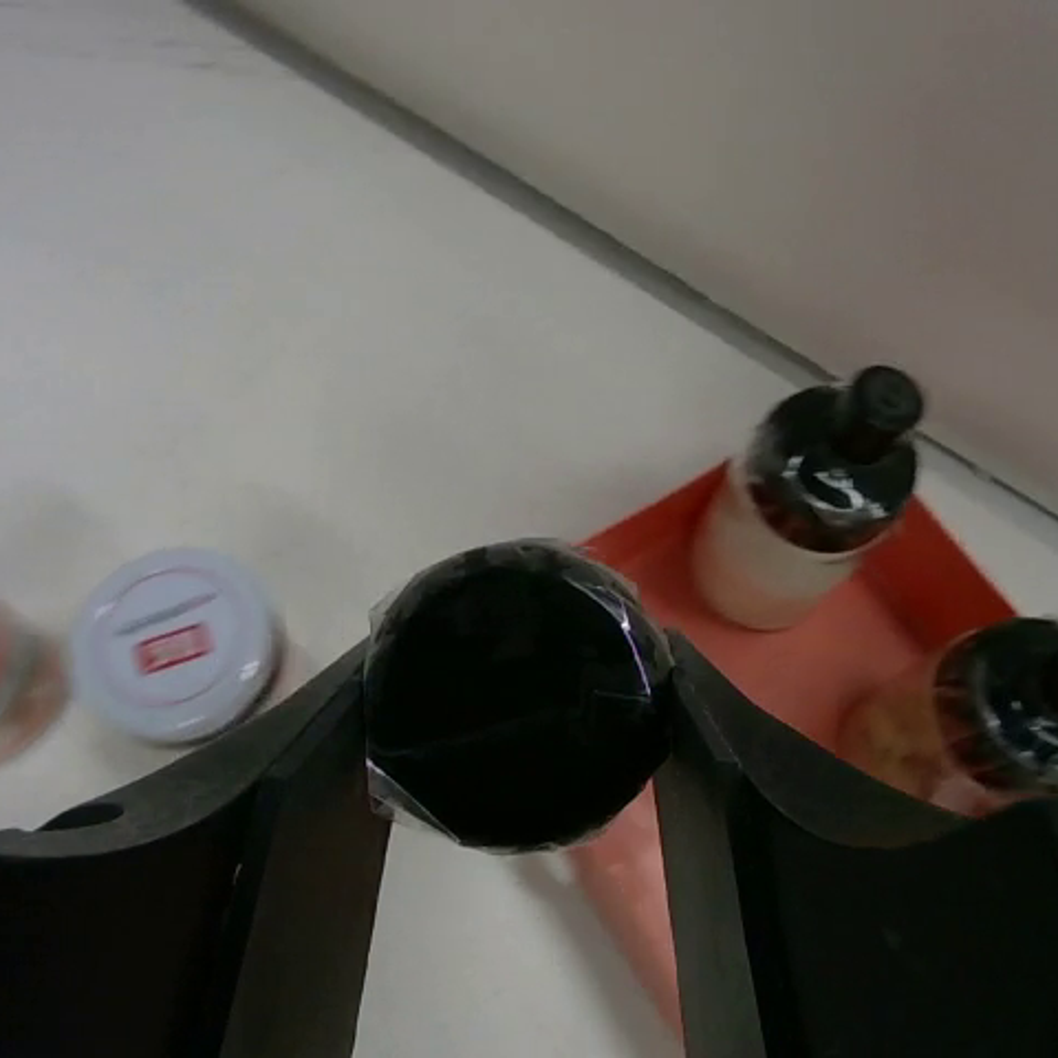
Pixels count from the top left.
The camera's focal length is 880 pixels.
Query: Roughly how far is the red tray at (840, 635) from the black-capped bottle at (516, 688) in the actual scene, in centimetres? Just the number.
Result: 30.6
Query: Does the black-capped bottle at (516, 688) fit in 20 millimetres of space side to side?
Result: no
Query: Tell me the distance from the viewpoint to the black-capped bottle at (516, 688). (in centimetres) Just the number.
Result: 11.3
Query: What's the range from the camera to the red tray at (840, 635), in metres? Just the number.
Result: 0.388
